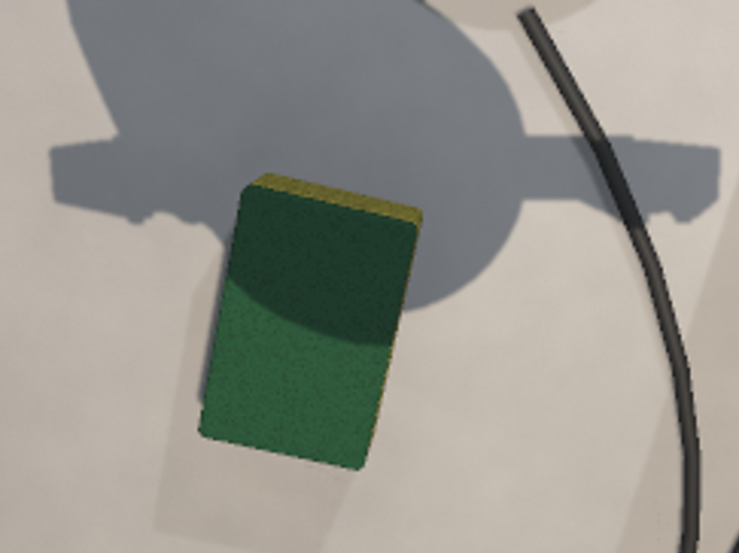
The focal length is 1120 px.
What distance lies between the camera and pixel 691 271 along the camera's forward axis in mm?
411

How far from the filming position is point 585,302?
419 mm

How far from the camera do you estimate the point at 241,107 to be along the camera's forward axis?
16.43 inches

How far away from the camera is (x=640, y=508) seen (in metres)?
0.43

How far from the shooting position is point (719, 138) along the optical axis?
0.40 meters

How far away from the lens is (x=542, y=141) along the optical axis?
40.7 cm

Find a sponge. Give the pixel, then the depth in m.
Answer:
(308, 320), 0.395 m

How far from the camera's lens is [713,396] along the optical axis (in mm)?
421
